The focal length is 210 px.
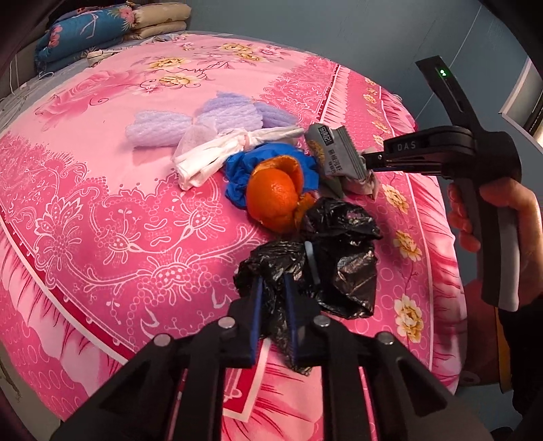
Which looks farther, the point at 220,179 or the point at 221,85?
the point at 221,85

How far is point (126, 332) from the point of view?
0.320 feet

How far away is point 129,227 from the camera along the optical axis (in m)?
0.140

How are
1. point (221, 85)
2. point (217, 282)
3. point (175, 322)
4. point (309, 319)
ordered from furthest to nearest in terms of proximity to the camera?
point (221, 85), point (217, 282), point (175, 322), point (309, 319)

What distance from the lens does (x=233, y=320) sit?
7.7cm

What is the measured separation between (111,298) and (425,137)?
253mm

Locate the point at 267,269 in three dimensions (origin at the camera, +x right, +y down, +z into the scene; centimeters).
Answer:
(-0.2, 2.2, 12.1)

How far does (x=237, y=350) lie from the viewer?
65mm

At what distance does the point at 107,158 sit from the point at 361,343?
0.273 m

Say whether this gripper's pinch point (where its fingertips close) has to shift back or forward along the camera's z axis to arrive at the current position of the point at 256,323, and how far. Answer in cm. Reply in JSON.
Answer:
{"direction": "back", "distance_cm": 5.1}

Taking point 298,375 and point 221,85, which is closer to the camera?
point 298,375

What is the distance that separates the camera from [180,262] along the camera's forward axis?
5.40 inches

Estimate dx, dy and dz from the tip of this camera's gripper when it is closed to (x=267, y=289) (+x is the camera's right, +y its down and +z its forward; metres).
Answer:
(-0.002, -0.001, -0.012)

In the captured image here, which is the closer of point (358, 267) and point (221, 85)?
point (358, 267)

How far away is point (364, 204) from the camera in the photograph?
0.232m

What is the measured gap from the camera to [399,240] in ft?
0.699

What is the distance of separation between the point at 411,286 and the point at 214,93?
414mm

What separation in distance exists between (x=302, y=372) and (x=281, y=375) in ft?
0.046

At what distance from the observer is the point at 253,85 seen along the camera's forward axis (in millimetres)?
359

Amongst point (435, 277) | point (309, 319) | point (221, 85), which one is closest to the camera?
point (309, 319)

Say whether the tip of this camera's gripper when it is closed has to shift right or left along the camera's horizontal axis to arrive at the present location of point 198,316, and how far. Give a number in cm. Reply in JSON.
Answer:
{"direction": "left", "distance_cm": 4.6}

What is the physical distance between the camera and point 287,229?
0.160 meters

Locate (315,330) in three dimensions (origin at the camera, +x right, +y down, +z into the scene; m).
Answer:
(0.017, 0.039, 0.073)

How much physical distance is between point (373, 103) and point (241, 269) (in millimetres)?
706

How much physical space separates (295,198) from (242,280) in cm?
6.8

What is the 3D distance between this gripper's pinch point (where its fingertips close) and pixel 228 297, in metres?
0.030

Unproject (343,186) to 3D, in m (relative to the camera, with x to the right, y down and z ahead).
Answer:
(0.084, -0.052, 0.230)
